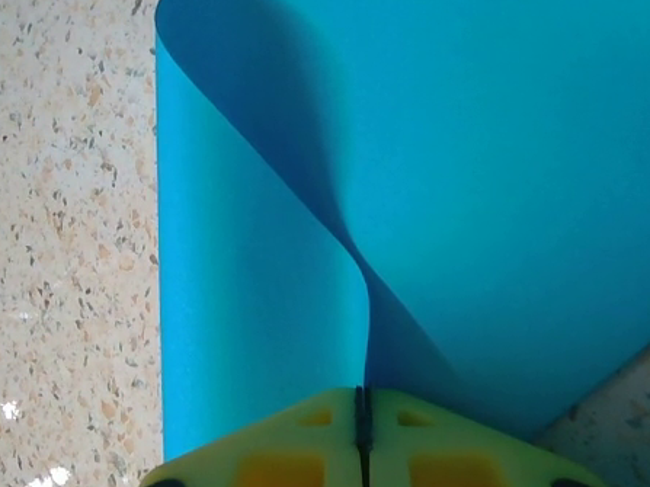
The paper plane @ 546,115 — depth (meters)? Digits only. 0.077
Could you estimate how far the point at 261,396 is from the camera (meters)? Digits only. 0.107
How far is the point at 615,465 from me, looking through this camera (meters)? Digits only. 0.075
which is nearer, the point at 617,256 or the point at 359,290 point at 617,256
Which is closer to the camera if you compare the point at 269,67 and the point at 522,199? point at 522,199
Using depth, how far is the point at 617,256 from the point at 464,473 (meters)? Digits only. 0.034
distance from camera to the point at 464,473 (meters)? Digits only. 0.072
